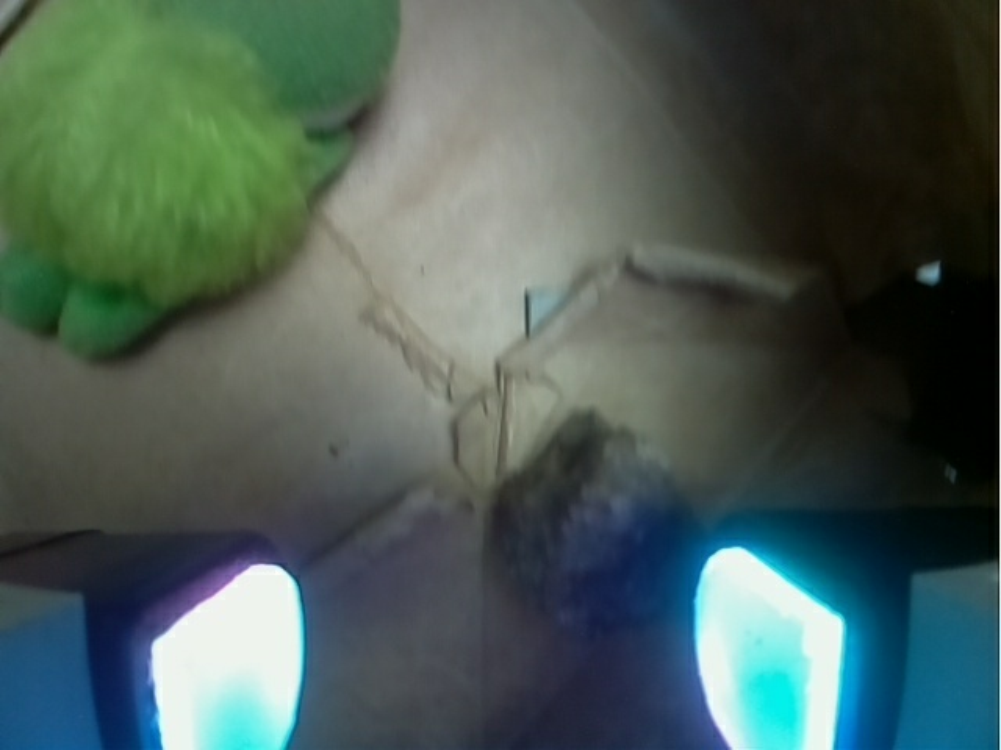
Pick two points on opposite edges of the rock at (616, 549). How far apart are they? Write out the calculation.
Actual span ≈ 3.5 cm
Opposite edges: (531, 464), (671, 604)
Span in the image = √((671 - 531)² + (604 - 464)²) = 198 px
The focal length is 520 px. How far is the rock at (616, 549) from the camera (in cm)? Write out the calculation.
Distance = focal length × actual span / span in the image = 520 × 3.5 / 198 = 9.2 cm
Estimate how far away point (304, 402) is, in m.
0.091
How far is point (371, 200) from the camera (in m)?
0.090
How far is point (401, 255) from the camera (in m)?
0.092
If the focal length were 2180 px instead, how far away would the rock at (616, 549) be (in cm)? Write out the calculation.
Distance = focal length × actual span / span in the image = 2180 × 3.5 / 198 = 38.5 cm
